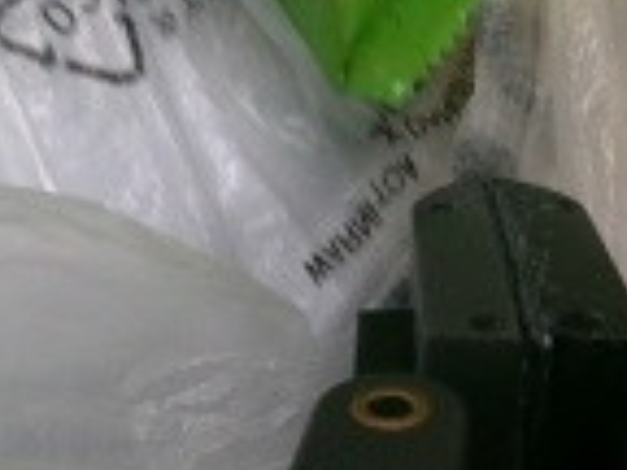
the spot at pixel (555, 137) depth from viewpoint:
11.6 cm.
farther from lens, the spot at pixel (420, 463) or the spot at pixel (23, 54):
The spot at pixel (23, 54).
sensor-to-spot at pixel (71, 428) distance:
9.4 cm.
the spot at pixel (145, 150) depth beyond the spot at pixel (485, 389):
3.0 cm.
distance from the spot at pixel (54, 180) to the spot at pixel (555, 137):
5.9 cm.
